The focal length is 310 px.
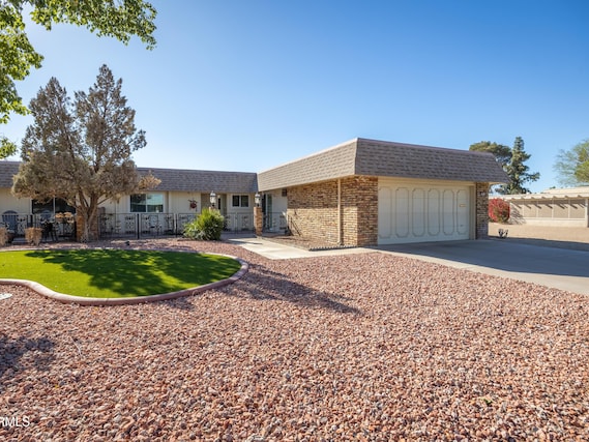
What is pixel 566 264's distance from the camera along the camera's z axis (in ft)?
27.0

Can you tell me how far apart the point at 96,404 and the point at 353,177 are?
397 inches

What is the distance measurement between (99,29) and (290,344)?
935 cm

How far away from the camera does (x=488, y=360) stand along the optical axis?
323 centimetres

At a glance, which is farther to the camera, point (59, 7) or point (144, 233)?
point (144, 233)

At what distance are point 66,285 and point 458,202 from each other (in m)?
13.9

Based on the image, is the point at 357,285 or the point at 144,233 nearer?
the point at 357,285

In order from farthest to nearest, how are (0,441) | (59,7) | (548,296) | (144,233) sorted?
(144,233) → (59,7) → (548,296) → (0,441)

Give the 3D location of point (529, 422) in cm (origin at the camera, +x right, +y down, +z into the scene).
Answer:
(173, 148, 230)

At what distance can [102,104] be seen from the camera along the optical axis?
12.8 metres

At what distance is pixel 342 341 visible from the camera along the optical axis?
11.9 ft

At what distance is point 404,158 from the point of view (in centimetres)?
1139

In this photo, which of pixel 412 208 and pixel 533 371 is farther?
pixel 412 208

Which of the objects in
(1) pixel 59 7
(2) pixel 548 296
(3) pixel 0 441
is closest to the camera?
(3) pixel 0 441

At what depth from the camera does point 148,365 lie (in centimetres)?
298

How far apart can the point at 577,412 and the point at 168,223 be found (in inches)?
704

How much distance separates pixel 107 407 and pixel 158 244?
10019mm

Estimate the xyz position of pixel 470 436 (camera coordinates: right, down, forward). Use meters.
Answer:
(1.22, 1.49, 2.15)

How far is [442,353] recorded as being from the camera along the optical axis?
3.36 meters

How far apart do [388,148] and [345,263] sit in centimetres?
525

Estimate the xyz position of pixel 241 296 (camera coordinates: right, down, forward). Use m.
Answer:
(-0.93, 1.33, 5.37)

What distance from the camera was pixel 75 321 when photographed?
13.5ft

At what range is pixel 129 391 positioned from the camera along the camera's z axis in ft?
8.32
